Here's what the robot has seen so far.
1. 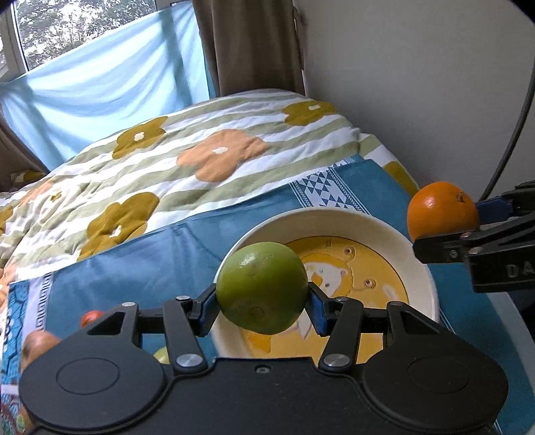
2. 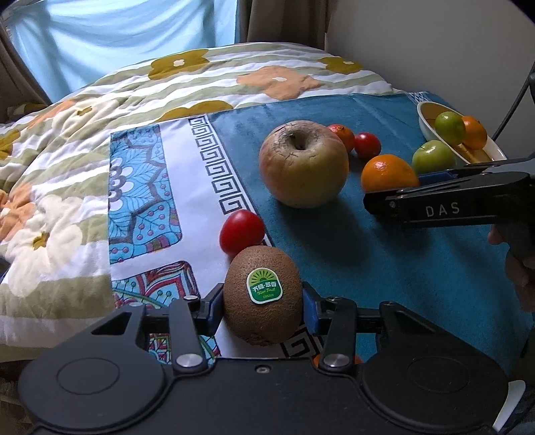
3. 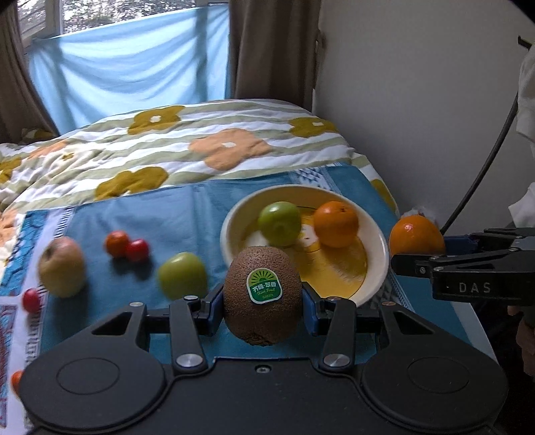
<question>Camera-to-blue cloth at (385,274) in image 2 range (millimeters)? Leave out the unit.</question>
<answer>179</answer>
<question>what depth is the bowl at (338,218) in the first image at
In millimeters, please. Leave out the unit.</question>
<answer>255</answer>
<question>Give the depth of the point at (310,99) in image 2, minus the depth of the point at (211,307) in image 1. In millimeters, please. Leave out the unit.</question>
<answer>208</answer>
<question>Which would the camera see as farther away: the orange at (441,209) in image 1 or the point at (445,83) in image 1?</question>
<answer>point at (445,83) in image 1</answer>
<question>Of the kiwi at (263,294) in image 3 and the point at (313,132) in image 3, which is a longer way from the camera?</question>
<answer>point at (313,132) in image 3</answer>
